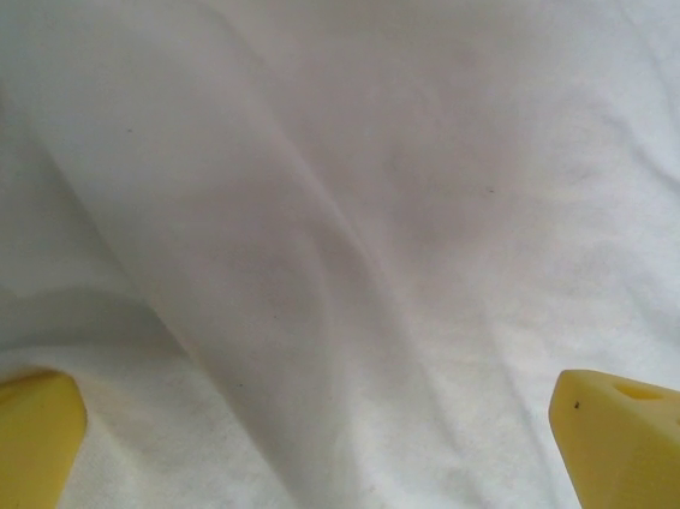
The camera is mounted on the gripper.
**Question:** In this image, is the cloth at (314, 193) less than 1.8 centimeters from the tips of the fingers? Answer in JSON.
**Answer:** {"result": false}

